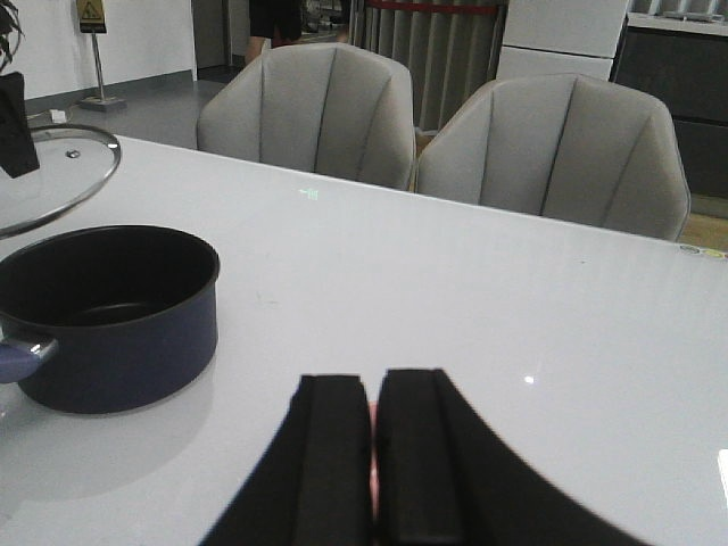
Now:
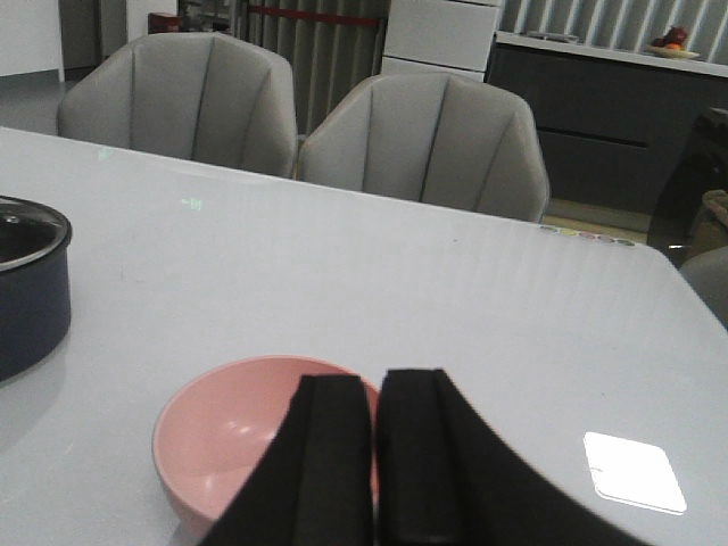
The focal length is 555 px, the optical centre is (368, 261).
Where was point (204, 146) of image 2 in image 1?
[326, 155]
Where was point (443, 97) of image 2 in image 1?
[569, 100]
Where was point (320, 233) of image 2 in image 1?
[439, 253]
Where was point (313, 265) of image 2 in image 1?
[433, 289]
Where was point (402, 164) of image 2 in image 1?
[522, 171]
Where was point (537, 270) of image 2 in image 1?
[675, 299]
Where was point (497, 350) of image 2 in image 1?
[630, 395]
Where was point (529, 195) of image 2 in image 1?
[666, 208]
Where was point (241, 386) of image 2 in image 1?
hidden
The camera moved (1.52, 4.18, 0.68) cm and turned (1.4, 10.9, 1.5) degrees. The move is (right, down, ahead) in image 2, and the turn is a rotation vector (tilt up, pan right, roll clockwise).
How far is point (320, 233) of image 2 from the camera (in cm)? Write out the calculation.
Same point in image 1: (439, 253)
Lens distortion: small
Corrected for the turn = (439, 253) rotated by (-1.4, -10.9, -1.5) degrees = (333, 266)
Parallax in y = 266 − 233 = 33 px
Pixels from centre = 266 − 261 = 5 px
Depth = (focal length × move down − pixels from centre × move ahead) / parallax = (555 × 4.18 − 5 × 0.68) / 33 = (2319.9 − 3.4) / 33 = 2316.5 / 33 = 70.2 cm
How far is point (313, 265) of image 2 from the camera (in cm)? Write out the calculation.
Same point in image 1: (433, 289)
Lens distortion: small
Corrected for the turn = (433, 289) rotated by (-1.4, -10.9, -1.5) degrees = (328, 302)
Parallax in y = 302 − 265 = 37 px
Pixels from centre = 302 − 261 = 41 px
Depth = (focal length × move down − pixels from centre × move ahead) / parallax = (555 × 4.18 − 41 × 0.68) / 37 = (2319.9 − 27.88) / 37 = 2292.02 / 37 = 61.9 cm
